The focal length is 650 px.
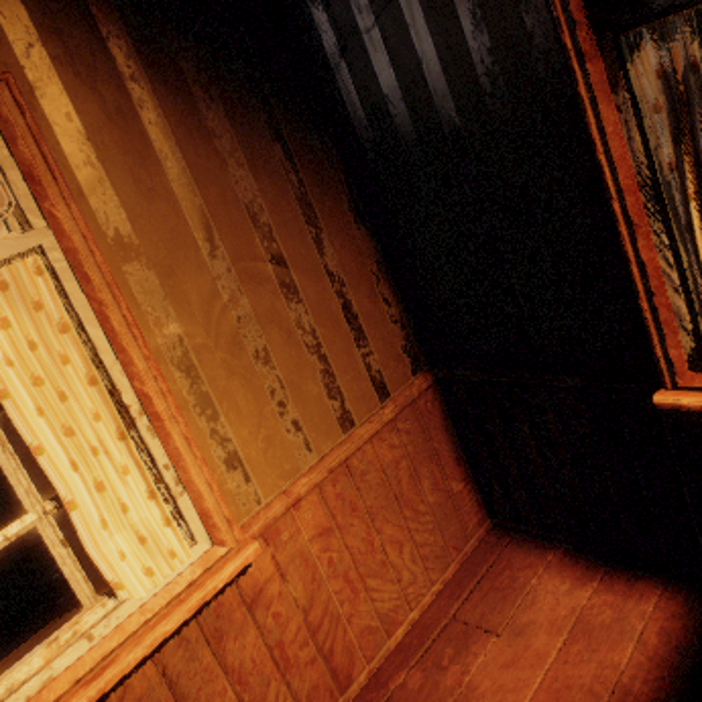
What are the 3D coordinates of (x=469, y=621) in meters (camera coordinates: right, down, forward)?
(0.49, 1.08, 2.77)

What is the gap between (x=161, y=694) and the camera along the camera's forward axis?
2218 mm

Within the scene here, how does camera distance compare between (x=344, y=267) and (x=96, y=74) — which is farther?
(x=344, y=267)

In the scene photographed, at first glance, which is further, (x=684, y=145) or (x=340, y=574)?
(x=340, y=574)

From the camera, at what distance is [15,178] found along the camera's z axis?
74.0 inches

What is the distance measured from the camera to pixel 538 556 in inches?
115

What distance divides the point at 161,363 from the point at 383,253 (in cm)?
107

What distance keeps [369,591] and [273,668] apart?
460mm

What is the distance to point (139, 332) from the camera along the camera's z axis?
2.08 meters

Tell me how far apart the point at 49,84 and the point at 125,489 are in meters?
1.24

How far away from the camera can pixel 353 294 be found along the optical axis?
8.89 feet

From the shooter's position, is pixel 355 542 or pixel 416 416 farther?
pixel 416 416

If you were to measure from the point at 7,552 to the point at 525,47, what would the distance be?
7999mm

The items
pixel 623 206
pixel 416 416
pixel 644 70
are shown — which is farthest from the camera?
pixel 416 416

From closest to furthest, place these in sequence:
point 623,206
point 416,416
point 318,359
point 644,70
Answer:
point 644,70, point 623,206, point 318,359, point 416,416

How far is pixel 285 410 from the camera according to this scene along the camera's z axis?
8.26 ft

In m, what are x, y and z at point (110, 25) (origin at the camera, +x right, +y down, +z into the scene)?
(-0.77, -1.05, 2.06)

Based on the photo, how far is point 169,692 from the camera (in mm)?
2234

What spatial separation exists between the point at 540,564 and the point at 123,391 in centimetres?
187

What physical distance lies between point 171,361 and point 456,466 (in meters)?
1.45

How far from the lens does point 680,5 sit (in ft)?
4.98

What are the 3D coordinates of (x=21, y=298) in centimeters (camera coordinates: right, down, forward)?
(-90, -16, 190)

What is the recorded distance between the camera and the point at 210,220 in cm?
230
